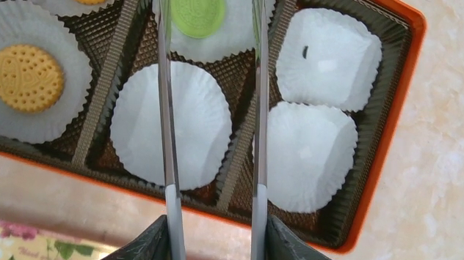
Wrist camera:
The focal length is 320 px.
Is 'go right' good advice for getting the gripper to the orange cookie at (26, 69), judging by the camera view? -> no
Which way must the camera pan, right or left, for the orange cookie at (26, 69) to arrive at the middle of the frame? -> left
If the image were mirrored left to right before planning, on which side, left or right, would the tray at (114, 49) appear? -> right
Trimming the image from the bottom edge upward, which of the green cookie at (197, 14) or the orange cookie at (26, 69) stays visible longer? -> the green cookie
